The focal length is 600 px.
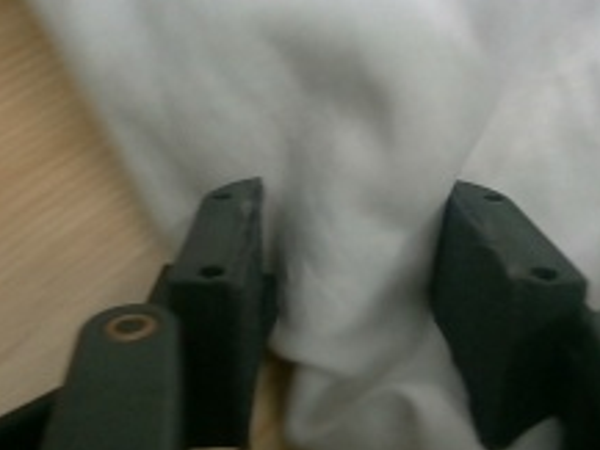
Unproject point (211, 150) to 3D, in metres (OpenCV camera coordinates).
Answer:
(-0.020, -0.017, 0.133)

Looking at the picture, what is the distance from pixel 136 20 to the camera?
0.466 ft

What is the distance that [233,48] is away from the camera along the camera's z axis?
13.7 cm

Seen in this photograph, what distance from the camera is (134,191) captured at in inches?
5.03

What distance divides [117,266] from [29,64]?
0.185 ft

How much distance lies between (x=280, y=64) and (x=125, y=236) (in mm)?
51

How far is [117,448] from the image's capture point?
54 millimetres

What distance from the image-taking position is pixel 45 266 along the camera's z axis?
12.1cm

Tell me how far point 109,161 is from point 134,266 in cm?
2.5

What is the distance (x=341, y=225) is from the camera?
0.115 meters

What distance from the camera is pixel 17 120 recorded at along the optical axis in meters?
0.134

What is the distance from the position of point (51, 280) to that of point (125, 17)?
65 millimetres

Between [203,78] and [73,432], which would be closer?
[73,432]

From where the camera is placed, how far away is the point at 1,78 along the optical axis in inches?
5.45

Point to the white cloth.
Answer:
[360, 338]

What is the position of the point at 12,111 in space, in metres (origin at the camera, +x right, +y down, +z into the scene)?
(-0.065, -0.026, 0.135)

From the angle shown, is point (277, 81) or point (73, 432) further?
point (277, 81)
